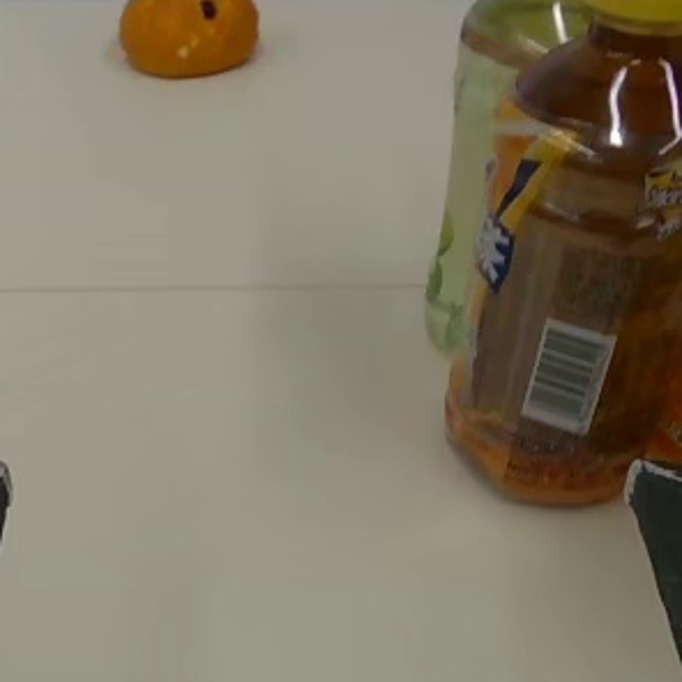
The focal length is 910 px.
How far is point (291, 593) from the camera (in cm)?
24.4
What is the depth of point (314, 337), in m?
0.337
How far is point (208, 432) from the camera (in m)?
0.296
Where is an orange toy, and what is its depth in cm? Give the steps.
Pixel: (187, 24)
Endpoints: (120, 31), (258, 21)
Size in the image = √((258 − 120)² + (31 − 21)²) = 138 px
Real size ≈ 8.4 cm
Depth = focal length × real size ÷ size in the image = 910 × 8.4 ÷ 138 = 55.4 cm
